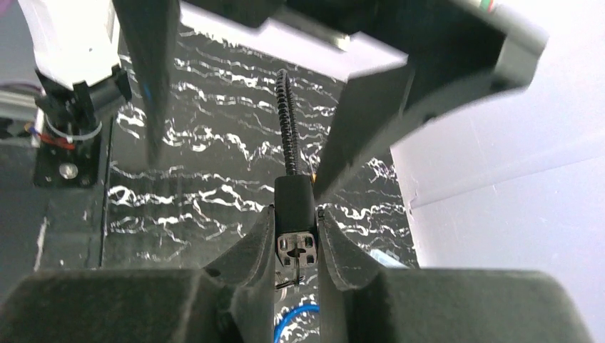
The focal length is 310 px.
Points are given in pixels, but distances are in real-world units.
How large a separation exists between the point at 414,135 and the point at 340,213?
1.163 ft

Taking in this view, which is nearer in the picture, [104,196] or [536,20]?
[104,196]

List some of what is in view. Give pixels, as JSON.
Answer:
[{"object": "thin key", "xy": [297, 272]}]

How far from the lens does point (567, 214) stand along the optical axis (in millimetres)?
589

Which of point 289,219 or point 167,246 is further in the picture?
point 167,246

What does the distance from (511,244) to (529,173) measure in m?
0.16

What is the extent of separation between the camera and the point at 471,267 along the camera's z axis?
0.72 m

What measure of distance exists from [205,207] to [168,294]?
514 millimetres

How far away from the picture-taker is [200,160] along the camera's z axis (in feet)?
1.80

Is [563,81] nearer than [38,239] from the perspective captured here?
No

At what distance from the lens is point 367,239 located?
72.4 centimetres

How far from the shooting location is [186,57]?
60.8 cm

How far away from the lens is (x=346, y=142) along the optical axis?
166 mm

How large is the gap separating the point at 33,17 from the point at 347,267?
378 mm

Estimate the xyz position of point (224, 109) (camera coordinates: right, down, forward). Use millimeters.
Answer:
(-157, -130, 617)

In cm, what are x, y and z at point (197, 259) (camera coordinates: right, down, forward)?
(-16.5, 13.4, 48.6)

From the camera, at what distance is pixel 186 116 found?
1.850 ft

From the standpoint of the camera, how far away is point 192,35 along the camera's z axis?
63.8 cm
